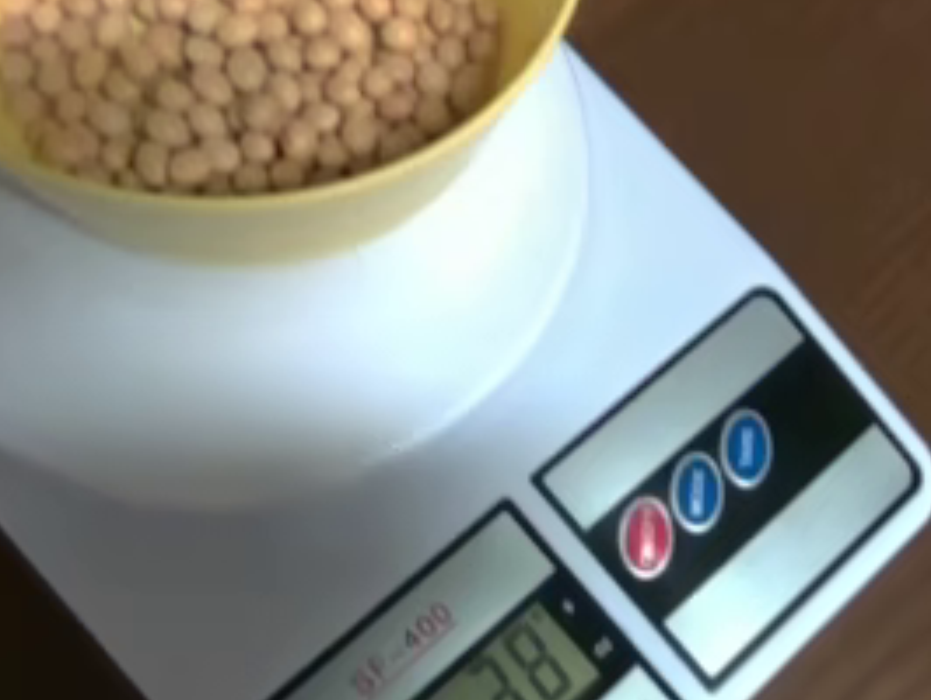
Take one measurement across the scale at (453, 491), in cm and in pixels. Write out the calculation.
Real span ≈ 14.9 cm
Opposite edges: (59, 594), (617, 105)
Span in the image = √((617 - 59)² + (594 - 105)²) = 742 px
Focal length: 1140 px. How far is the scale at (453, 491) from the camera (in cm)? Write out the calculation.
Depth = focal length × real span / span in the image = 1140 × 14.9 / 742 = 22.9 cm
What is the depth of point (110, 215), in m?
0.172
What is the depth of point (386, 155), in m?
0.204
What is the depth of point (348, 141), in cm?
20.2
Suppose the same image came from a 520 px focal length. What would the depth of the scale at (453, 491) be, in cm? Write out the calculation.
Depth = focal length × real span / span in the image = 520 × 14.9 / 742 = 10.4 cm
